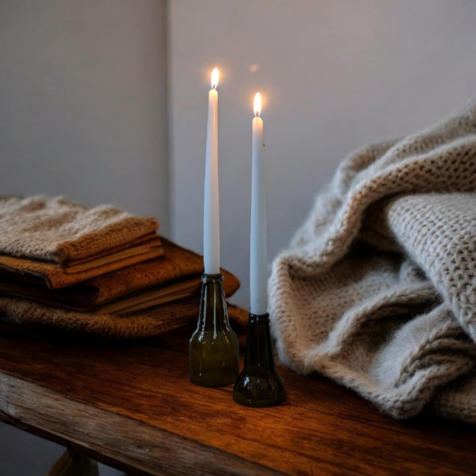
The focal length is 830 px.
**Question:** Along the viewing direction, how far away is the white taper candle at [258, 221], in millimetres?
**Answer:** It's roughly 914 mm from the lens.

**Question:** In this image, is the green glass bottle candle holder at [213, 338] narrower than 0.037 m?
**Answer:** No

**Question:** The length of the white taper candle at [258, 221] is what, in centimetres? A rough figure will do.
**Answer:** Around 25 cm, longest side.

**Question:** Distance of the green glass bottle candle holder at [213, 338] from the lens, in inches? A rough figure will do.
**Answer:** Around 39 in.

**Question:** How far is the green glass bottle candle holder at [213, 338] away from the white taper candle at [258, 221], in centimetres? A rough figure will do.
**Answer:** Somewhere around 17 cm.

